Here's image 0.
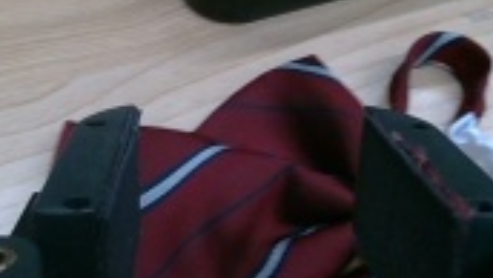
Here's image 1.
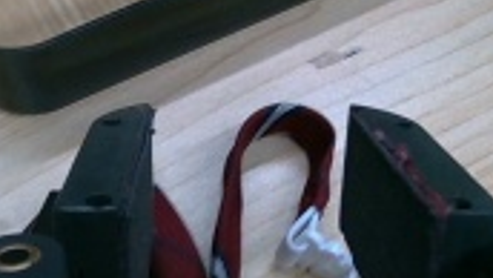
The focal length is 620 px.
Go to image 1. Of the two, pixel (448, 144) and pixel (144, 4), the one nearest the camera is pixel (144, 4).
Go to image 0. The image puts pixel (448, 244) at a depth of 8 cm.
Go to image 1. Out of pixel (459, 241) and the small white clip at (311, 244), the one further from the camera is the small white clip at (311, 244).
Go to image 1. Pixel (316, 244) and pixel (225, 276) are 2 cm apart.
